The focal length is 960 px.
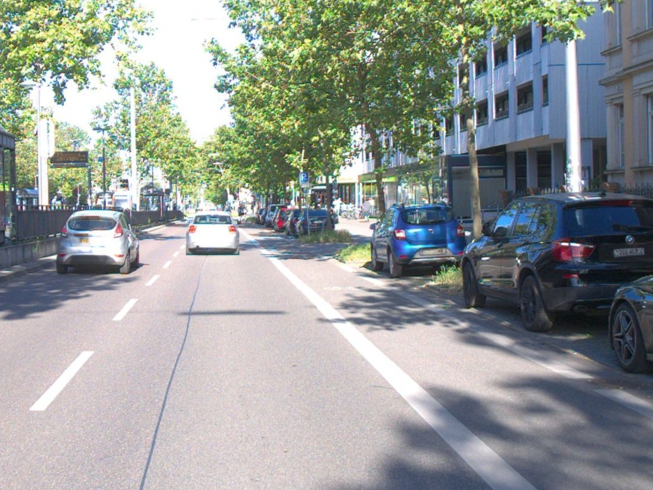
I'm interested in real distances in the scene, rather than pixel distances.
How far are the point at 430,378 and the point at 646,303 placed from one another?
208cm

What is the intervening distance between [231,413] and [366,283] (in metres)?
12.6

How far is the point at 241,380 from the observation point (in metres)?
8.55

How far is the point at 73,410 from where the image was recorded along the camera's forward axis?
7078 millimetres

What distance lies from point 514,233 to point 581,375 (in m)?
4.49

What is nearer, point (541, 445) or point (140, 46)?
point (541, 445)

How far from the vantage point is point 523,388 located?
8.41 metres

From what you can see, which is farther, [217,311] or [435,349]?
[217,311]

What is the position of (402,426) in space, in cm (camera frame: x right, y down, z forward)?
(53, 122, 685)

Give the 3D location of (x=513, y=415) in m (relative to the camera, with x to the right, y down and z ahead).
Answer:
(1.40, 1.22, 7.40)

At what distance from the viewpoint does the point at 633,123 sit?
30.9 meters

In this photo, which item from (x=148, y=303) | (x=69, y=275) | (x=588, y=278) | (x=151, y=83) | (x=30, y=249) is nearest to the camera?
(x=588, y=278)

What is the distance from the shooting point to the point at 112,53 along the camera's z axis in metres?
32.3

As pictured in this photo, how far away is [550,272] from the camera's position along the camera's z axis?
1180cm

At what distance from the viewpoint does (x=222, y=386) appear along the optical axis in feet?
27.0

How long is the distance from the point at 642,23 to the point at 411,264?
43.4ft

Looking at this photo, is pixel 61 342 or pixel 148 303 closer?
pixel 61 342

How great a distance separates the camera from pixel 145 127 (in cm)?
6979

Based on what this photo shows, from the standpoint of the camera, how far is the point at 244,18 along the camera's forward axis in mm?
26034

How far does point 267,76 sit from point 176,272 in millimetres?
7307

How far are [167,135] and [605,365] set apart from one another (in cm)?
6363

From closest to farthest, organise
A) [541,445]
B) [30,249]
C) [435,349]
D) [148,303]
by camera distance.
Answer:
[541,445] < [435,349] < [148,303] < [30,249]

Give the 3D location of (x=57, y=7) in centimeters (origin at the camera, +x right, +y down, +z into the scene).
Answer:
(-923, -777, 3196)
